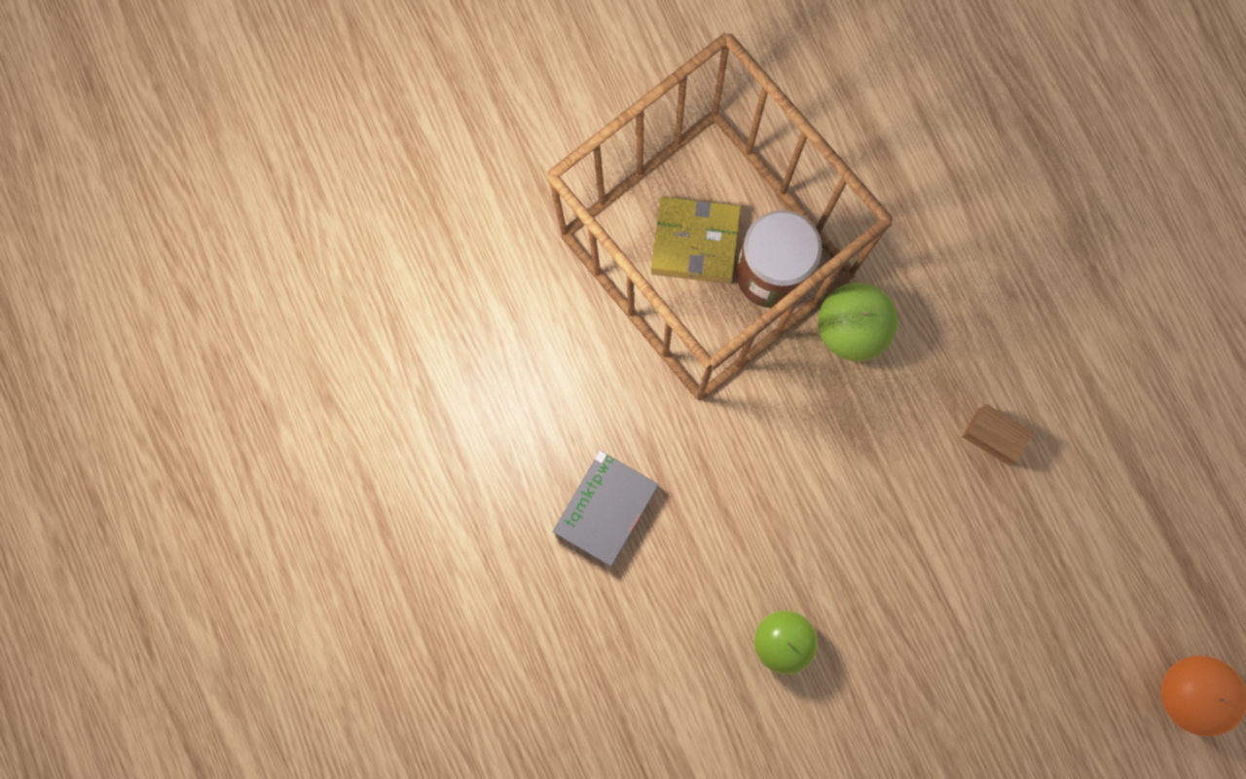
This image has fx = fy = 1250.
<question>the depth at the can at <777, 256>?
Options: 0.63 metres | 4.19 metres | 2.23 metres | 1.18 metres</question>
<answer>1.18 metres</answer>
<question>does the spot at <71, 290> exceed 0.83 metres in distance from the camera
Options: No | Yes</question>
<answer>Yes</answer>
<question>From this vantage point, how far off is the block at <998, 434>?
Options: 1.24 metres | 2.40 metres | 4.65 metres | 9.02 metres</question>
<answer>1.24 metres</answer>
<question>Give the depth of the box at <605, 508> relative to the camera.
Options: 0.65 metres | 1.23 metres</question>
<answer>1.23 metres</answer>
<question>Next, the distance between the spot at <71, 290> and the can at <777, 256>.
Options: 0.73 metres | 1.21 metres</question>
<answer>0.73 metres</answer>
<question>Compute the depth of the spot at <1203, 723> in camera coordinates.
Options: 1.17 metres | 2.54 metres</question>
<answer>1.17 metres</answer>
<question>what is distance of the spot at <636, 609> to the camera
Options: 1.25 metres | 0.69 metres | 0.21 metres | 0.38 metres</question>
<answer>1.25 metres</answer>
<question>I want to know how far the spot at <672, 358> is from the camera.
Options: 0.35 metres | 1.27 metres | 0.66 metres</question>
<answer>1.27 metres</answer>
